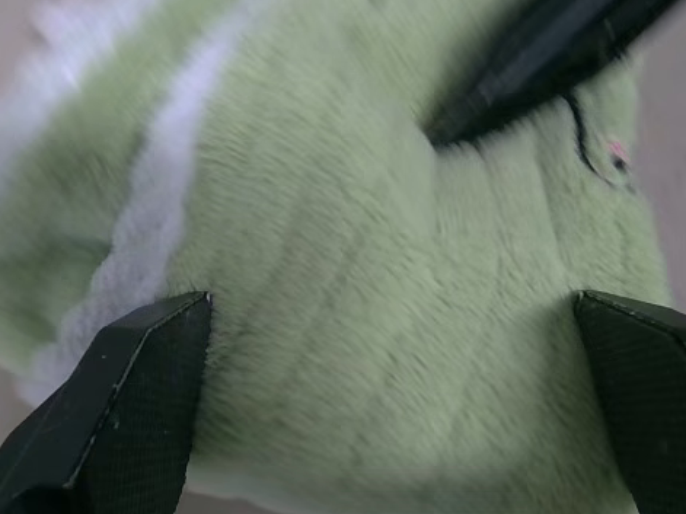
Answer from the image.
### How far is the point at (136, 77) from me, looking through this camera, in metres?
0.106 m.

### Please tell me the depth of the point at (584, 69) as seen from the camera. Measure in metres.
0.113 m.

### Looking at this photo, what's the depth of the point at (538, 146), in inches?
4.8 in.

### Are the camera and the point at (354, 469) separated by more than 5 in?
No.

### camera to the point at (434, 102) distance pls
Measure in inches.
4.7 in.

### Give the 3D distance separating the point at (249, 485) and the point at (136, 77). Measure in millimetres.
75 mm.

